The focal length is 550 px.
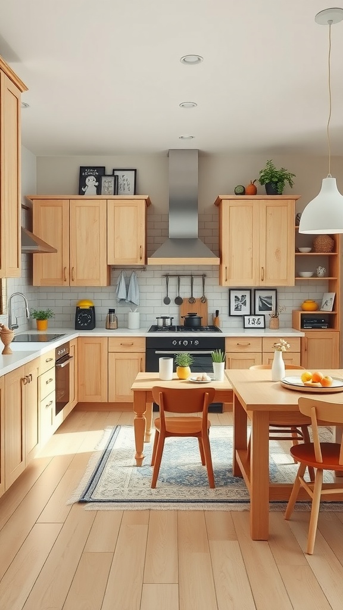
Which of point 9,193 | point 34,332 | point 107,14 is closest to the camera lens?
point 107,14

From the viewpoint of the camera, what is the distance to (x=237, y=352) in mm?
5938

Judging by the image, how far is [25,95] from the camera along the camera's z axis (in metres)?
4.36

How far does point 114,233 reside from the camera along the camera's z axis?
6.09 m

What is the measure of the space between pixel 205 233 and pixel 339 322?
1.85 metres

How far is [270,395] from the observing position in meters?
3.20

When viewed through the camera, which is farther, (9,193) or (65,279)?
(65,279)

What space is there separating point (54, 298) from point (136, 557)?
415 centimetres

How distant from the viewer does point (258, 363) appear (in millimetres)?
5906

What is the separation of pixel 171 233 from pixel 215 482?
315 cm

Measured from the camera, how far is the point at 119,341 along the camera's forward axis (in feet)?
19.5

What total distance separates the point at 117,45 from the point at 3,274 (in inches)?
64.3

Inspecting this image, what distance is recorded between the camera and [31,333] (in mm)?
5699

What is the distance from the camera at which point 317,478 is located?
2.96m

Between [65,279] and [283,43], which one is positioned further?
[65,279]

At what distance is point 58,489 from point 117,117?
319cm

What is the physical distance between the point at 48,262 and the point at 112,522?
11.5 ft

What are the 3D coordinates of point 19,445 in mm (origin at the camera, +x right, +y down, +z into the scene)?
(-1044, 966, 3762)

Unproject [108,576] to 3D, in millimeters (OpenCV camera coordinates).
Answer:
(-304, 1313, 2643)

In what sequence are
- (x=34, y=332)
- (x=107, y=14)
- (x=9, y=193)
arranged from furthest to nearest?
(x=34, y=332) → (x=9, y=193) → (x=107, y=14)

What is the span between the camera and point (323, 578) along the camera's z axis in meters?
2.62

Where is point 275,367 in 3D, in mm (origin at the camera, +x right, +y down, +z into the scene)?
(704, 422, 3699)

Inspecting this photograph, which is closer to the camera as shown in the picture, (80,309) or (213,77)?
(213,77)
